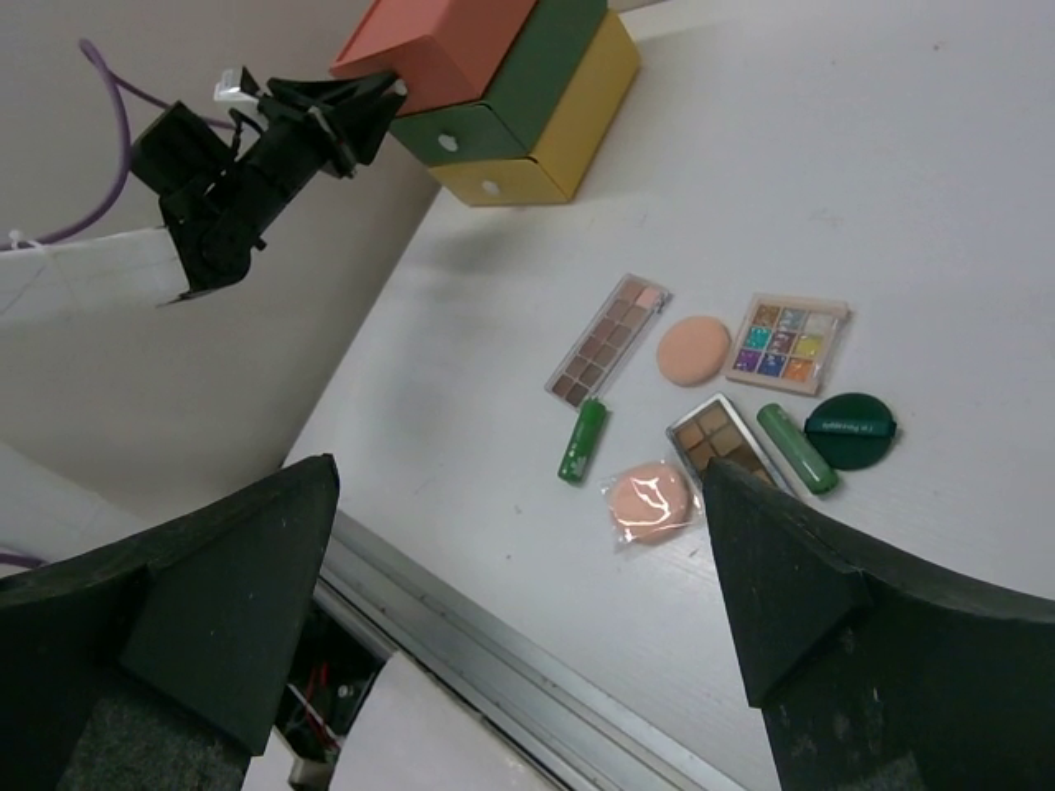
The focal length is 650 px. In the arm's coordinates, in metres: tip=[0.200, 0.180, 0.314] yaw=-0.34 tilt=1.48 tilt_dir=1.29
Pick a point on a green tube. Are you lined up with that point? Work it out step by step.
Green tube: at (811, 468)
Where the gripper would land if it went straight down: (860, 675)
Gap right in the picture ≈ 0.005 m (measured parallel to the ground, though from here the point appears left of the landing spot)
Gap up in the picture ≈ 0.117 m
Picture right, in the arm's axes = (cos(yaw), sin(yaw)) = (cos(-0.34), sin(-0.34)) = (0.943, -0.333)
Picture up, in the arm's axes = (-sin(yaw), cos(yaw)) = (0.333, 0.943)
Move = gap right × picture right + gap up × picture up = 0.005 × (0.943, -0.333) + 0.117 × (0.333, 0.943) = (0.044, 0.109) m
New position = tip + move = (0.200, 0.180) + (0.044, 0.109) = (0.244, 0.289) m
Length of the move = √(0.044² + 0.109²) = 0.118 m
Lined up (within 0.02 m)? 0.118 ≥ 0.02, so no
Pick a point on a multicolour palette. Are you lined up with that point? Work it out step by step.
Multicolour palette: at (785, 341)
Where the gripper would land if it went straight down: (860, 675)
Gap right in the picture ≈ 0.008 m (measured parallel to the ground, though from here the point appears left of the landing spot)
Gap up in the picture ≈ 0.221 m
Picture right, in the arm's axes = (cos(yaw), sin(yaw)) = (cos(-0.34), sin(-0.34)) = (0.943, -0.333)
Picture up, in the arm's axes = (-sin(yaw), cos(yaw)) = (0.333, 0.943)
Move = gap right × picture right + gap up × picture up = 0.008 × (0.943, -0.333) + 0.221 × (0.333, 0.943) = (0.081, 0.206) m
New position = tip + move = (0.200, 0.180) + (0.081, 0.206) = (0.281, 0.386) m
Length of the move = √(0.081² + 0.206²) = 0.221 m
Lined up (within 0.02 m)? 0.221 ≥ 0.02, so no
